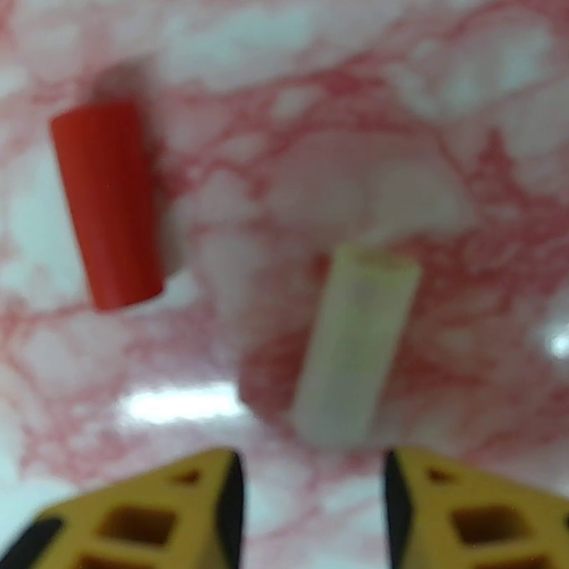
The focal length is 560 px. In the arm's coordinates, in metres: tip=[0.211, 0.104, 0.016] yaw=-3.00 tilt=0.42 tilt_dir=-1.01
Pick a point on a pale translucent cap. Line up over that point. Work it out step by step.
Pale translucent cap: at (360, 342)
Where the gripper would land: (340, 439)
Offset right in the picture ≈ 0.004 m
Offset up in the picture ≈ 0.023 m
Picture right, in the arm's axes = (cos(yaw), sin(yaw)) = (cos(-3.00), sin(-3.00)) = (-0.990, -0.141)
Picture up, in the arm's axes = (-sin(yaw), cos(yaw)) = (0.141, -0.990)
Move = offset right × picture right + offset up × picture up = 0.004 × (-0.990, -0.141) + 0.023 × (0.141, -0.990) = (-0.001, -0.023) m
Goal = tip + move = (0.211, 0.104) + (-0.001, -0.023) = (0.210, 0.081) m
Distance to move = √((-0.001)² + (-0.023)²) = 0.023 m
Already lined up (within 0.02 m)? 0.023 ≥ 0.02, so no
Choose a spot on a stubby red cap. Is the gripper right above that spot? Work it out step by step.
Stubby red cap: at (105, 204)
Where the gripper would land: (340, 439)
Offset right in the picture ≈ -0.042 m
Offset up in the picture ≈ 0.048 m
Picture right, in the arm's axes = (cos(yaw), sin(yaw)) = (cos(-3.00), sin(-3.00)) = (-0.990, -0.141)
Picture up, in the arm's axes = (-sin(yaw), cos(yaw)) = (0.141, -0.990)
Move = offset right × picture right + offset up × picture up = -0.042 × (-0.990, -0.141) + 0.048 × (0.141, -0.990) = (0.048, -0.042) m
Goal = tip + move = (0.211, 0.104) + (0.048, -0.042) = (0.259, 0.062) m
Distance to move = √(0.048² + (-0.042)²) = 0.064 m
Lined up (within 0.02 m)? 0.064 ≥ 0.02, so no
